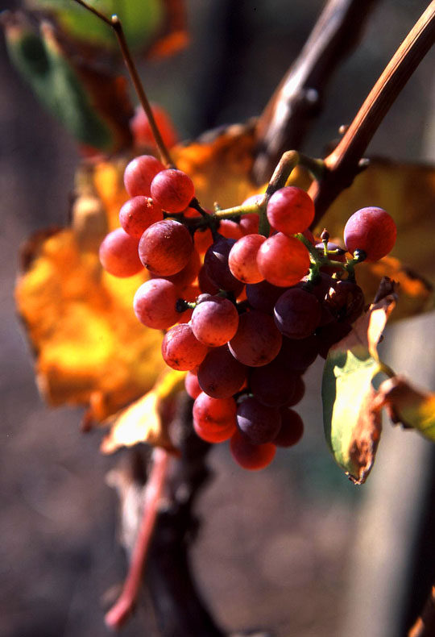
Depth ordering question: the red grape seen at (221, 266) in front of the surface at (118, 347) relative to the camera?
yep

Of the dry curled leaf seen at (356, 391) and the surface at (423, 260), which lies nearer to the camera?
the dry curled leaf seen at (356, 391)

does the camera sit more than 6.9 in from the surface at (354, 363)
yep

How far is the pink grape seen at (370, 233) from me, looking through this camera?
10.2 in

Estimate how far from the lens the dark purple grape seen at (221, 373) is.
10.3 in

